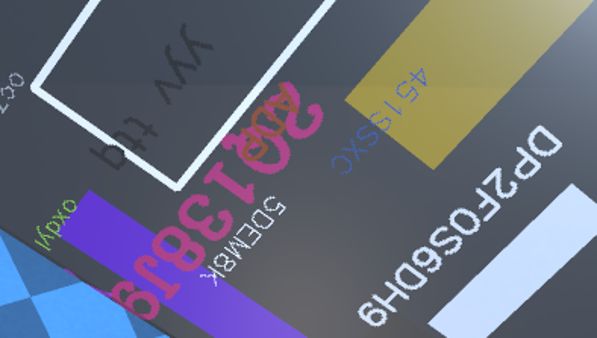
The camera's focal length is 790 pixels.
I want to know how far point (141, 237) is from the camera. (Unit: cm) -> That's 6.4 cm.
How far away from the viewer does point (264, 71) sit, in cm? -> 6.0 cm, roughly.
How far is point (175, 87) from where the picture was taken, in cm? -> 5.9 cm or so.
Point (73, 225) — depth, in cm? -> Around 6.3 cm.
what is distance between point (141, 237) and point (175, 87)
(Unit: cm) -> Just about 1.3 cm.
